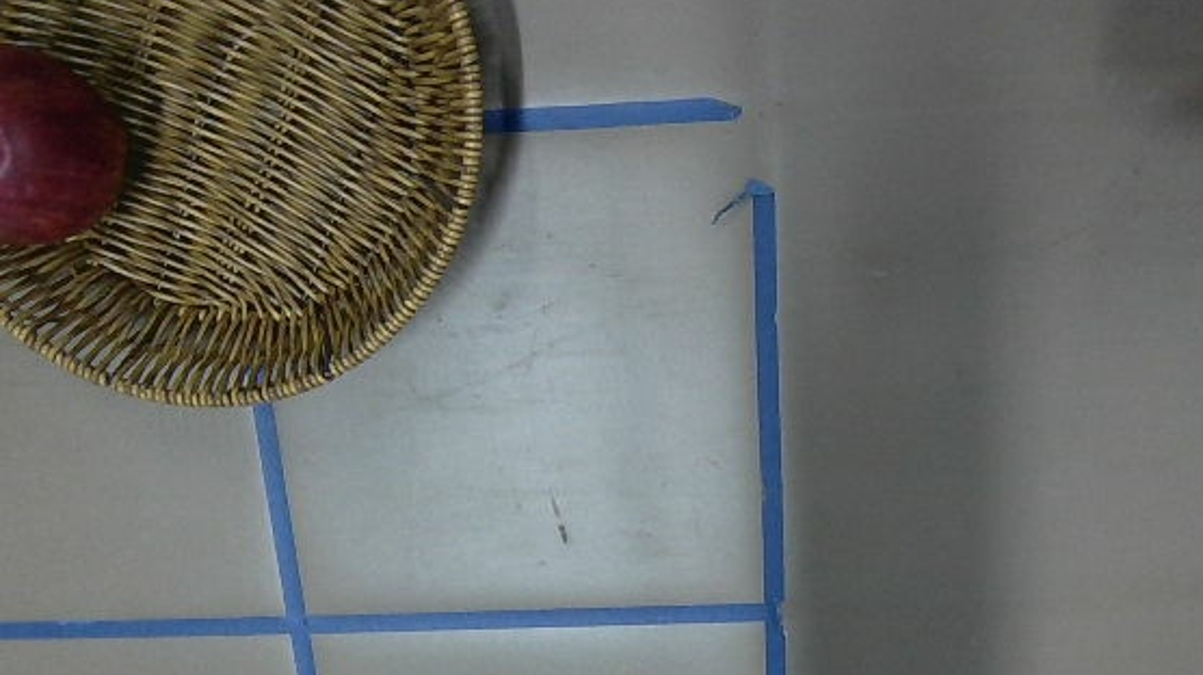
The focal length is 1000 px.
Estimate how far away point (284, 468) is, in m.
0.475
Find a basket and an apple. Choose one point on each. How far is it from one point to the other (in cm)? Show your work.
Basket: at (282, 44), depth ≈ 41.8 cm
Apple: at (65, 141), depth ≈ 37.8 cm
Difference in the image plane ≈ 8.4 cm
Depth difference = 41.8 - 37.8 = 4.0 cm
Straight-line distance = sqrt(difference in the image plane^2 + depth difference^2) = sqrt(8.4^2 + 4.0^2) = 9.3 cm
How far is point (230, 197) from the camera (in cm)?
43.5
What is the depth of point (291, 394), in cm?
42.1
